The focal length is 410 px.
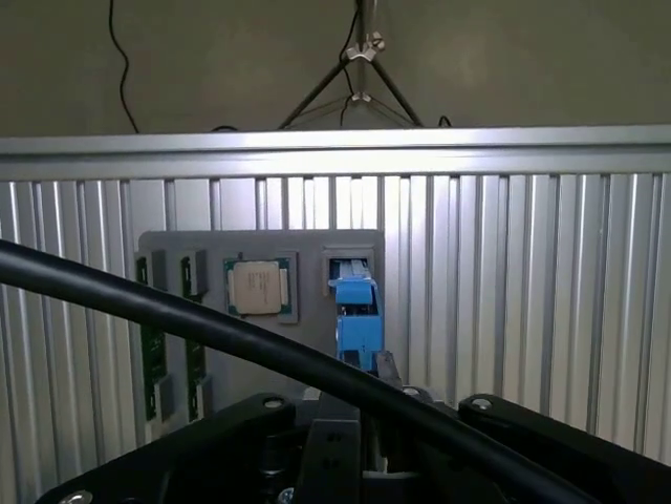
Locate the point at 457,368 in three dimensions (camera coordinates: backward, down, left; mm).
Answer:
(-350, 95, -104)

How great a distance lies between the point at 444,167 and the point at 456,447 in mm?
289

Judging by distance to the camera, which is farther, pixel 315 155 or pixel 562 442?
pixel 315 155

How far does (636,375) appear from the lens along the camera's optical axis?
34.5 cm

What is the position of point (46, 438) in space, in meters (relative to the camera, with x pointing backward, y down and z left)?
(-0.376, 0.168, 0.266)

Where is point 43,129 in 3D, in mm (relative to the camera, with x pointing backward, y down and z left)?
(-1224, -380, 875)

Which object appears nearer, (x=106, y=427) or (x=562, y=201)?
(x=562, y=201)

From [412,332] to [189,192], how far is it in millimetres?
224

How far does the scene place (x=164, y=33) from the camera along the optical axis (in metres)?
1.190

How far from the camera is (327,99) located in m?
1.115

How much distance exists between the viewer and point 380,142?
339 millimetres

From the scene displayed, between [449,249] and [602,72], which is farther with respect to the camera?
[602,72]

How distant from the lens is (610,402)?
1.140 ft

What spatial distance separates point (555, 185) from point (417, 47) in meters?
1.001

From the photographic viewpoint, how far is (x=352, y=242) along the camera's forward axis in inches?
13.39

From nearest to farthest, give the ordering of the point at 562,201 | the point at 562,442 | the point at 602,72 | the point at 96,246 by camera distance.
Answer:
1. the point at 562,442
2. the point at 562,201
3. the point at 96,246
4. the point at 602,72

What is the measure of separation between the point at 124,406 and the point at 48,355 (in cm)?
8.2

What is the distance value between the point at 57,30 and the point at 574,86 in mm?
1516

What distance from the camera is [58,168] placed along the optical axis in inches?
13.95

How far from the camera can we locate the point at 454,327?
0.349 metres

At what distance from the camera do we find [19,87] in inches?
48.21

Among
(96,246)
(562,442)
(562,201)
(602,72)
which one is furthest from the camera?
(602,72)

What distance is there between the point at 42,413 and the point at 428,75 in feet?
3.848
